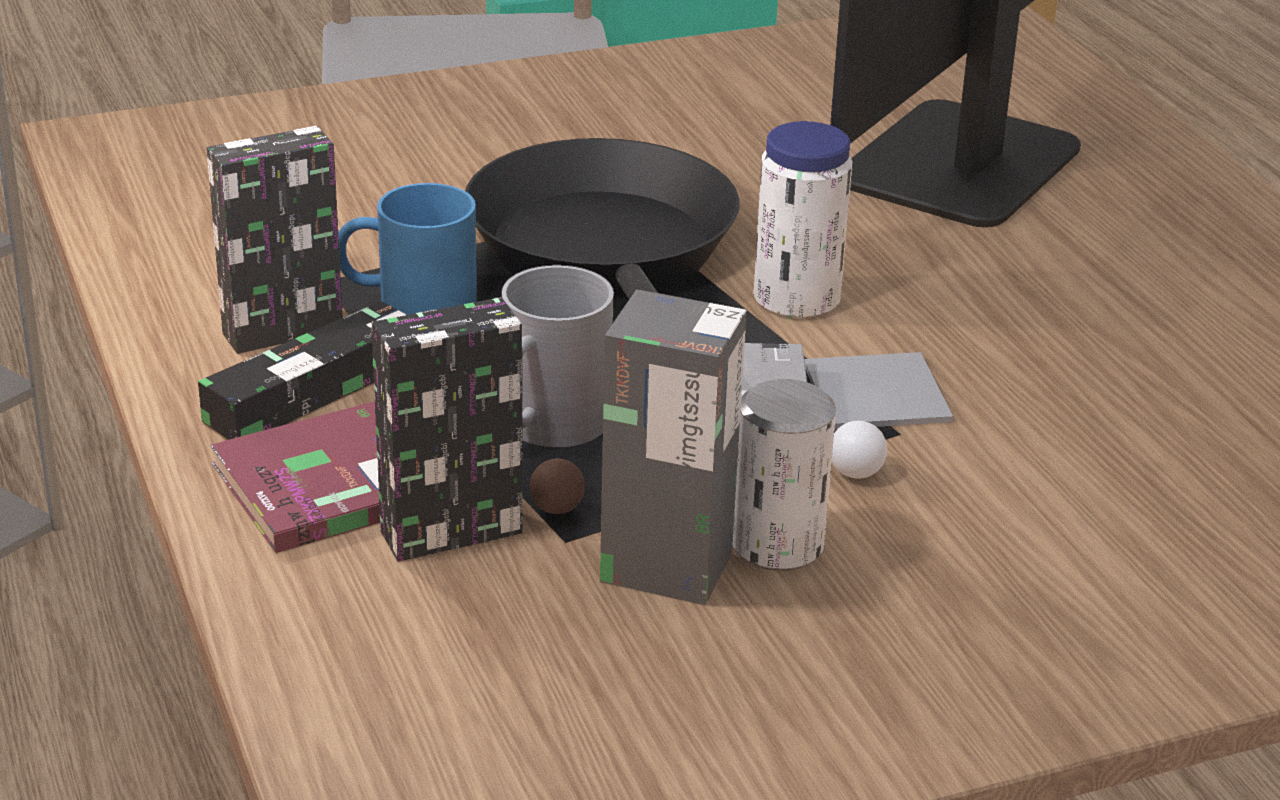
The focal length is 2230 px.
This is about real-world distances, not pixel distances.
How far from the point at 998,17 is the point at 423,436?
0.77m

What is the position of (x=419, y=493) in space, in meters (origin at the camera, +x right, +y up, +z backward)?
(-0.152, -0.064, -1.532)

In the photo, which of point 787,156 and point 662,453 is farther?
point 787,156

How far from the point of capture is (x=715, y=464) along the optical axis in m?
1.47

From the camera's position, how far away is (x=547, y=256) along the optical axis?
6.043ft

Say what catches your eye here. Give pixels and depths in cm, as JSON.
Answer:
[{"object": "monitor", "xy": [931, 137], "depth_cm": 213.8}, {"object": "mug", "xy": [561, 352], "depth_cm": 163.8}]

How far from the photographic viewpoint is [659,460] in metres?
1.47

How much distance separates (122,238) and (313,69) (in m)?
2.58

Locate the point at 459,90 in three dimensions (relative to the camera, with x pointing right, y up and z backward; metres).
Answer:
(-0.180, 0.309, -2.225)

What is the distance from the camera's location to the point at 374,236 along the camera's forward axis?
77.16 inches

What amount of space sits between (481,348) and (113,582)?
1.66 meters

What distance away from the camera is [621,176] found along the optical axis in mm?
2033

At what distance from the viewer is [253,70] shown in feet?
14.59

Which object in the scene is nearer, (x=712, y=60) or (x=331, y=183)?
(x=331, y=183)

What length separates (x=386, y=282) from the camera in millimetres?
1826

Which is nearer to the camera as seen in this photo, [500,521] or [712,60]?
[500,521]

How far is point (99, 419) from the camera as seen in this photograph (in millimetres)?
3355

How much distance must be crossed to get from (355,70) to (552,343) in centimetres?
180.5
